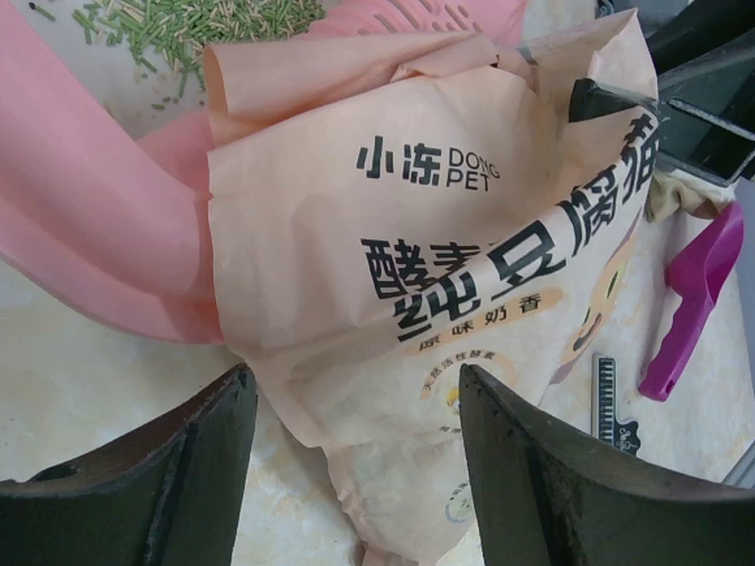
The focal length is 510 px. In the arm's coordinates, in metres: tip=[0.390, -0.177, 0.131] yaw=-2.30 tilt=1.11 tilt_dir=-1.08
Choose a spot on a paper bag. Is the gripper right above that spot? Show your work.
Paper bag: pixel (417, 217)
Spot straight below the gripper: (314, 378)
Error right in the picture ≈ 0.029 m
Error up in the picture ≈ 0.056 m
Picture right, in the arm's axes = (cos(yaw), sin(yaw)) = (cos(-2.30), sin(-2.30)) = (-0.666, -0.746)
Picture up, in the arm's axes = (-sin(yaw), cos(yaw)) = (0.746, -0.666)
Move = error right * picture right + error up * picture up = 0.029 * (-0.666, -0.746) + 0.056 * (0.746, -0.666) = (0.022, -0.059) m
Goal = tip + move = (0.390, -0.177) + (0.022, -0.059) = (0.412, -0.236) m
Distance to move = sqrt(0.022^2 + (-0.059)^2) = 0.063 m
Lined up (within 0.02 m)? 0.063 >= 0.02, so no
